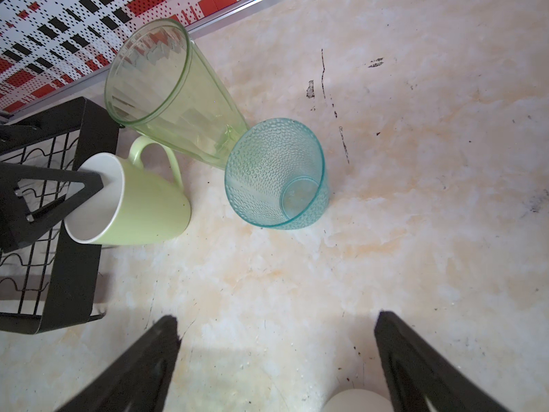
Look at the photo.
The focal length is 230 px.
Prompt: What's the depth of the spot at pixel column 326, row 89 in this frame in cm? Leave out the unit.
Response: 27.9

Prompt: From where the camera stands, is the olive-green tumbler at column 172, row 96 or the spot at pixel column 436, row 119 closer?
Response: olive-green tumbler at column 172, row 96

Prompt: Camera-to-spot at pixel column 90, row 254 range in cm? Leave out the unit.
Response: 30.2

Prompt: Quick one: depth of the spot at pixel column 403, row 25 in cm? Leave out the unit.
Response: 26.0

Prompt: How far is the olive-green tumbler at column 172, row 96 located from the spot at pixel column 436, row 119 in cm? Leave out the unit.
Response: 24.5

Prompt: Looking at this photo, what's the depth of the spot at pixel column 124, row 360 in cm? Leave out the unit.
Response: 7.0

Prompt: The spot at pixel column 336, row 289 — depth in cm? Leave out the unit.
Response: 23.3

